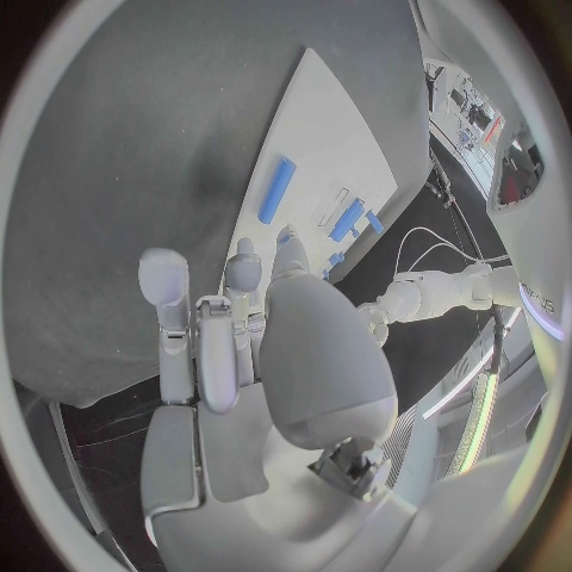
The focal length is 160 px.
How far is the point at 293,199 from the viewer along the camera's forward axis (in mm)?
165

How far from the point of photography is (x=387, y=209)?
40.1 cm

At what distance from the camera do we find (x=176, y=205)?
0.324 feet

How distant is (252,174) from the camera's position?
120 mm

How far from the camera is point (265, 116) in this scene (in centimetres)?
8.7

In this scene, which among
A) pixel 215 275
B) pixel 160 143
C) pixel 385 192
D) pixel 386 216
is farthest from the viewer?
pixel 386 216

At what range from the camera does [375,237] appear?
0.631 metres

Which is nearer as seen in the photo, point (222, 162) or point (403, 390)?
point (222, 162)

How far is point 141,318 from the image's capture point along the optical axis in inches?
6.06

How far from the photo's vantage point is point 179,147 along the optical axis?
7.1cm

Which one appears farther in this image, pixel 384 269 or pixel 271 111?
pixel 384 269

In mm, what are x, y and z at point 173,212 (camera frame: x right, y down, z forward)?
(-81, -44, 101)

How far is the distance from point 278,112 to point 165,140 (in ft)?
0.249

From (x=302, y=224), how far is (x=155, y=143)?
0.596 feet

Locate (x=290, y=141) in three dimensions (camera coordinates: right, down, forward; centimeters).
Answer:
(0.8, -9.3, 10.9)

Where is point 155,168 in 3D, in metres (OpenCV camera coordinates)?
(-0.076, -0.057, 0.070)

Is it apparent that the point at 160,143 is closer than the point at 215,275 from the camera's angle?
Yes

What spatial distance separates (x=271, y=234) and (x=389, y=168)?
9.80 inches

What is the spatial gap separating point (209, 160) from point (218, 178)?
0.050 ft

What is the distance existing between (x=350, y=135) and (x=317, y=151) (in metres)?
0.047

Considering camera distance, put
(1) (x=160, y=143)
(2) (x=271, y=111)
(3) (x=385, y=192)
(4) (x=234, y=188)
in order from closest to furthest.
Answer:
(1) (x=160, y=143) → (2) (x=271, y=111) → (4) (x=234, y=188) → (3) (x=385, y=192)

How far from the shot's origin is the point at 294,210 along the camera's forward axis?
18.1cm

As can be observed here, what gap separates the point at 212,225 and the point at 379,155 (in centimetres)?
24.2
